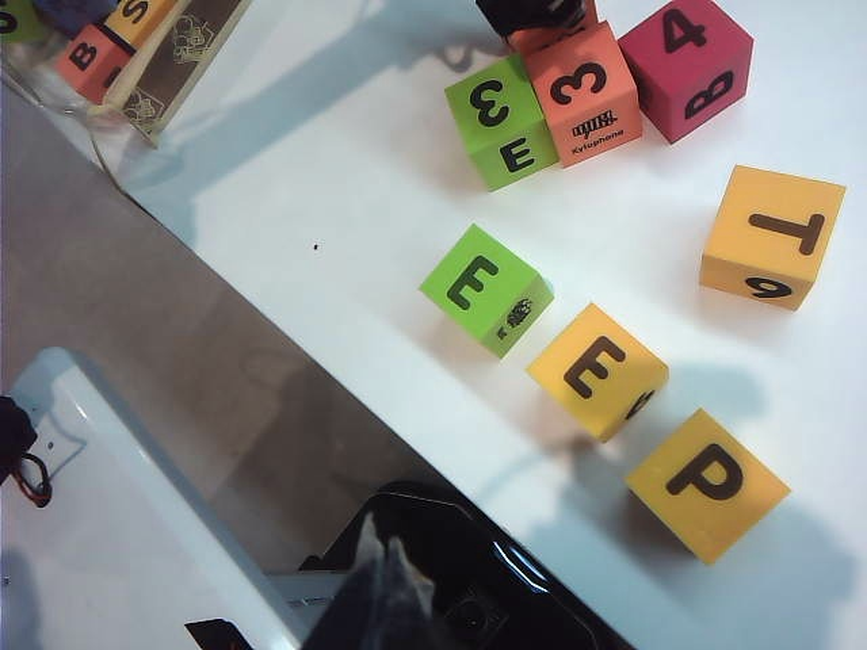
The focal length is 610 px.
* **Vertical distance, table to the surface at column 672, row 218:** 0 inches
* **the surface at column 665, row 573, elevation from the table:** 0 inches
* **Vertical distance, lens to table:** 14 inches
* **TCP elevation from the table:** 11 inches
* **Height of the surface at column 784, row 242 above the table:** 2 inches
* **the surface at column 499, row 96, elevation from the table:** 2 inches
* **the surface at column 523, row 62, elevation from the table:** 2 inches
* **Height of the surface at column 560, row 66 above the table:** 2 inches
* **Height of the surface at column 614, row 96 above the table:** 2 inches
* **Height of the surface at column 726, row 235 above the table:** 2 inches
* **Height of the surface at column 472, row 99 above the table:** 2 inches
